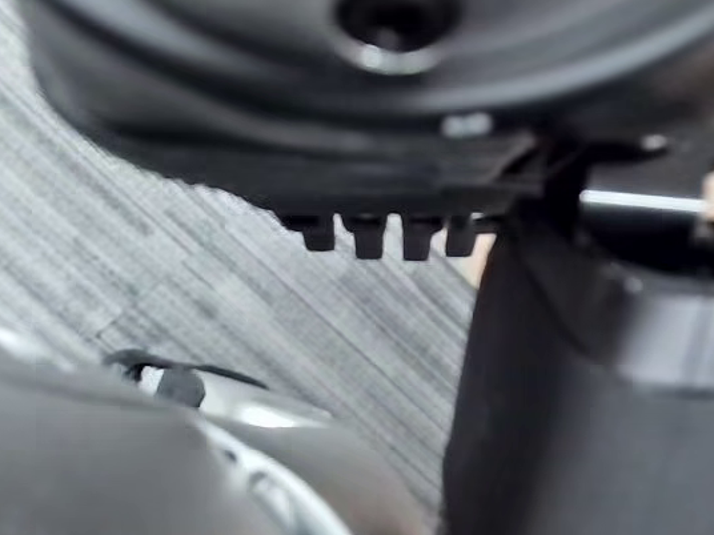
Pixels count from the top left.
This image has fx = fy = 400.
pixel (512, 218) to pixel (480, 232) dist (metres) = 0.033
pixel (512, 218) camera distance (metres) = 0.059
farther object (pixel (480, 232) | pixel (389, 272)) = pixel (389, 272)
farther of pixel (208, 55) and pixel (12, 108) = pixel (12, 108)
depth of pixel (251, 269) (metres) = 0.512
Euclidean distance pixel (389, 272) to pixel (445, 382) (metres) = 0.173
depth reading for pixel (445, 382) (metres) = 0.540
